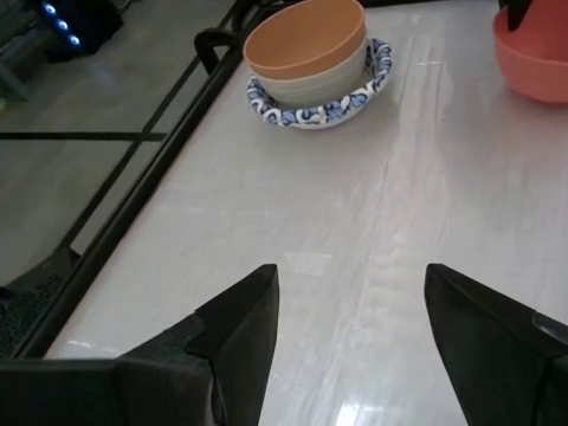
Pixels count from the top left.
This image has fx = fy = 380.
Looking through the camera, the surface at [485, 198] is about 38.5 centimetres away.
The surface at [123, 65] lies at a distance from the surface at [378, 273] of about 332.4 centimetres.
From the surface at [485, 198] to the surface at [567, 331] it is 36.3 centimetres.
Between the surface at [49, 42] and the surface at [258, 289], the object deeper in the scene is the surface at [49, 42].
